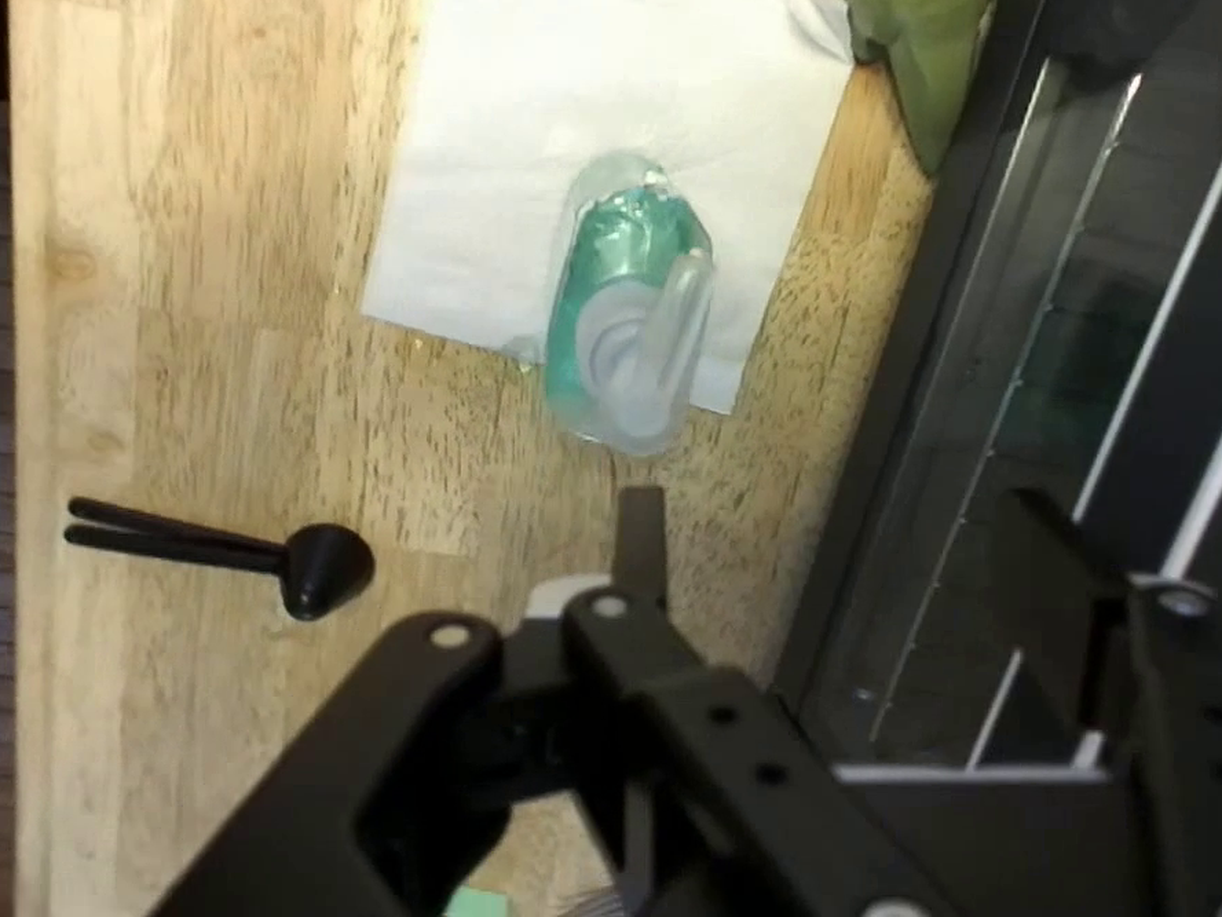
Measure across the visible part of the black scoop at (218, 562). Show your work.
Real size: about 10.8 cm
Endpoints: (91, 549), (371, 578)
Size in the image = sqrt((371 - 91)^2 + (578 - 549)^2) = 281 px
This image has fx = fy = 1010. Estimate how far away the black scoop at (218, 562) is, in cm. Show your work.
Depth = focal length * real size / size in the image = 1010 * 10.8 / 281 = 38.8 cm
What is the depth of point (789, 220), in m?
0.37
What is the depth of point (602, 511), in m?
0.41
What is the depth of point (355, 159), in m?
0.35
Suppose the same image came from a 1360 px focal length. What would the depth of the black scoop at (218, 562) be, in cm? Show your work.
Depth = focal length * real size / size in the image = 1360 * 10.8 / 281 = 52.3 cm
